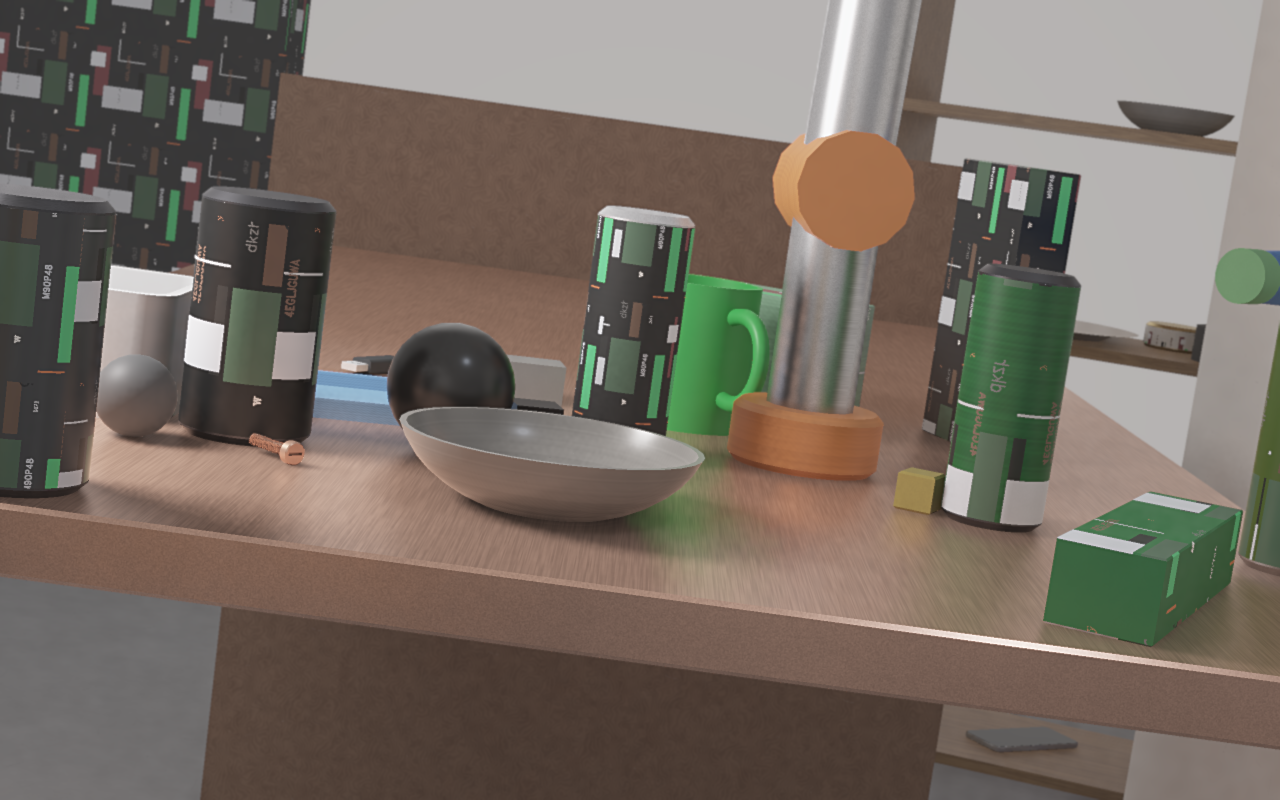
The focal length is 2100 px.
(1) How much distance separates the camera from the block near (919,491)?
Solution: 109.9 centimeters
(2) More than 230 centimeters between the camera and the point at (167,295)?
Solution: no
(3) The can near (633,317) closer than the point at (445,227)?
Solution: yes
